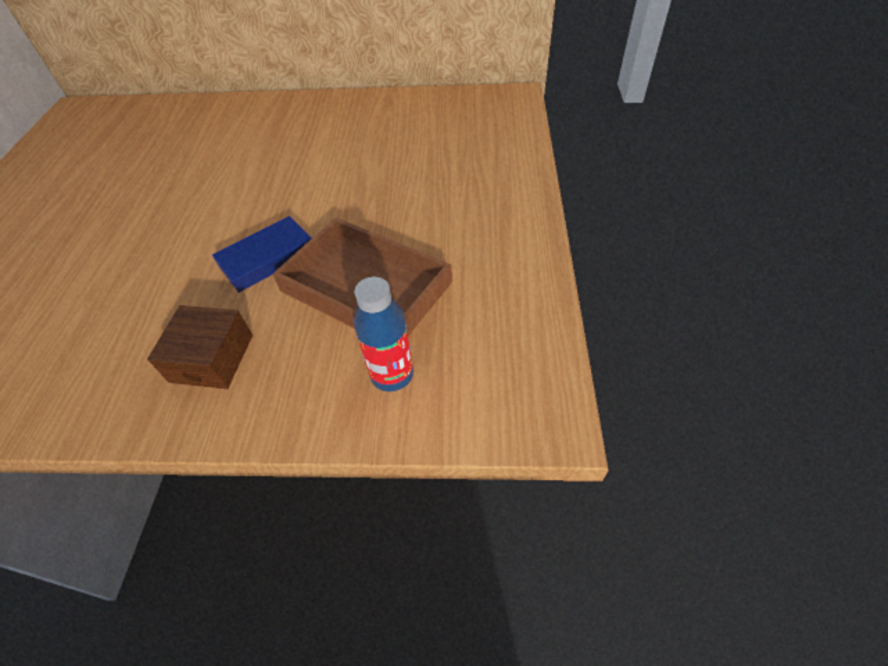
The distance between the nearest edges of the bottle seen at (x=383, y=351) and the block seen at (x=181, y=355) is 15 cm.
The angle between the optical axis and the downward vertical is 37 deg.
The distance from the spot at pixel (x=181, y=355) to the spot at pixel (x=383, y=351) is 21 cm.
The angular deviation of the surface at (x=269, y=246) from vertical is 90 deg.
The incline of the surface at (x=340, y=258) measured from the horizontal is 0 deg.
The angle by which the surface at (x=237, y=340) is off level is 90 deg.
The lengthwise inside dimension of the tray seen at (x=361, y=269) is 16 cm.
